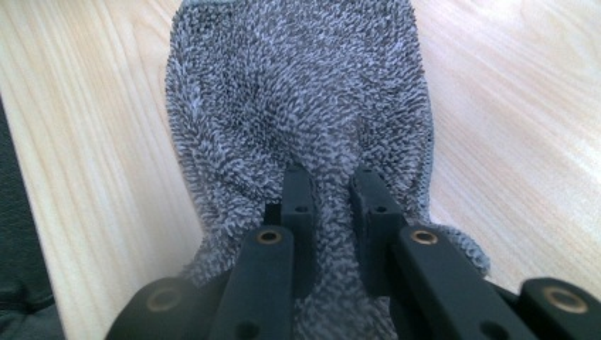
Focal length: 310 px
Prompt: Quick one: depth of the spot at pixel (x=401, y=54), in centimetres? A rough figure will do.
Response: 13 centimetres

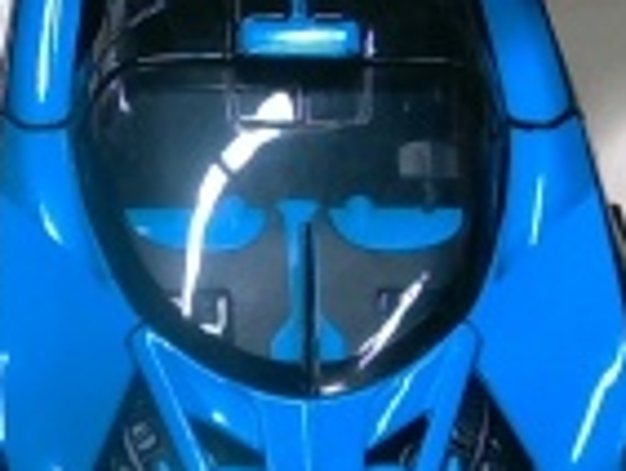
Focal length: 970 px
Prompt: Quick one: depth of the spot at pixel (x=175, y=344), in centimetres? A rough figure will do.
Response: 8 centimetres

